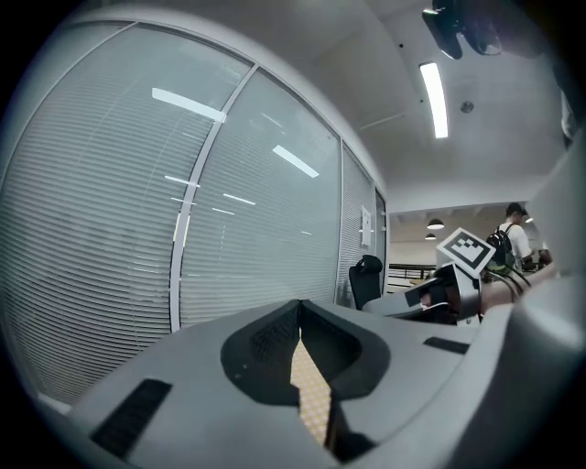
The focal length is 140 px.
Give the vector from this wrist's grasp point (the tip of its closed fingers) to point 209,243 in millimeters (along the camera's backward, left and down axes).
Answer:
(-393, 349, -17)

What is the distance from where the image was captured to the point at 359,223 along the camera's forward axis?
1.50 metres

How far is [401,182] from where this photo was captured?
8.373ft

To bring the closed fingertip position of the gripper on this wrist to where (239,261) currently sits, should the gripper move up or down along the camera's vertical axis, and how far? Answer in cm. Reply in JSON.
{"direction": "down", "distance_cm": 6.9}

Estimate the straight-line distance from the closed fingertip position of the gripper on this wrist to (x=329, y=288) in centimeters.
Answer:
103.7

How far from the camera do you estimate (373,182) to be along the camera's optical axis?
2.00 metres

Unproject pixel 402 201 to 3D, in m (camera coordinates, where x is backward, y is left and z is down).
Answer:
(-2.517, -2.349, -0.723)

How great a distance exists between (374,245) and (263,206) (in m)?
1.79

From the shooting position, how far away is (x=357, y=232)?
144.5cm

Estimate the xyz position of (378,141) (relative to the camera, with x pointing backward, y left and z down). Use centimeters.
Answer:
(-227.0, -173.4, -191.2)

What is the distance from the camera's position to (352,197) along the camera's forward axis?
54.85 inches

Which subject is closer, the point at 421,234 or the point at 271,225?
the point at 271,225

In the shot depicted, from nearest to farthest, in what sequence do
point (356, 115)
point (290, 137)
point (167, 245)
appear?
1. point (167, 245)
2. point (290, 137)
3. point (356, 115)

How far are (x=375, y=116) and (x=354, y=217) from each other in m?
2.00

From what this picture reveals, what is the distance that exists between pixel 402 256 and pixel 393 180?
94.75 inches

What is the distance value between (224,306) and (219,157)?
2.168 ft

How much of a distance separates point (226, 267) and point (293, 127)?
1.00 metres

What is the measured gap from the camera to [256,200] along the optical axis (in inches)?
25.89

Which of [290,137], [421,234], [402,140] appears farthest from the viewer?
[421,234]

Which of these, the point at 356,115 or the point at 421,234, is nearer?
the point at 356,115

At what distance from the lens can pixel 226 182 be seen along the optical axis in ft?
1.82

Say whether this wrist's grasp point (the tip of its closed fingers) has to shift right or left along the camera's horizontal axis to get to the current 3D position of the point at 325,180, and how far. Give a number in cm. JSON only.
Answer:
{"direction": "right", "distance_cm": 24.5}

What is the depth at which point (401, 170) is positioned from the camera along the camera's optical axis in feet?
8.39

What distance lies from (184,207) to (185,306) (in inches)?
15.01

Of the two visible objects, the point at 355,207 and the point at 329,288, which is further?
the point at 355,207

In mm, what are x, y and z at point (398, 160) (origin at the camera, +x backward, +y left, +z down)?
(-2594, -2479, -1749)

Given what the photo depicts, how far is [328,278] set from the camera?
3.392 feet
